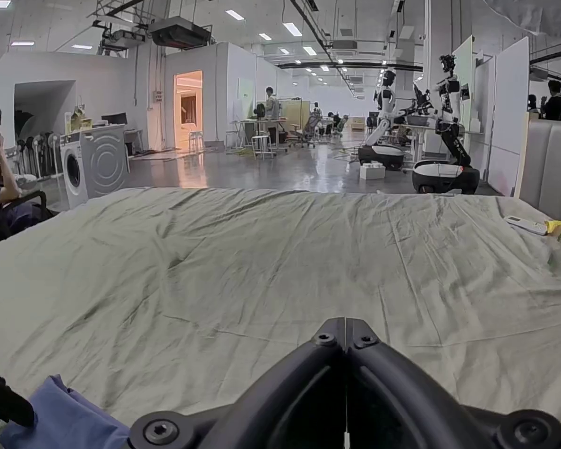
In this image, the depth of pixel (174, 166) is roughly 5.3 metres.
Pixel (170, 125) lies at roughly 7.2 metres from the camera.
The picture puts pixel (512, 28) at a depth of 3.6 metres.
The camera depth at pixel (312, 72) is 6.5 metres.
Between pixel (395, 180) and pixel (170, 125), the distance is 6.6 metres.
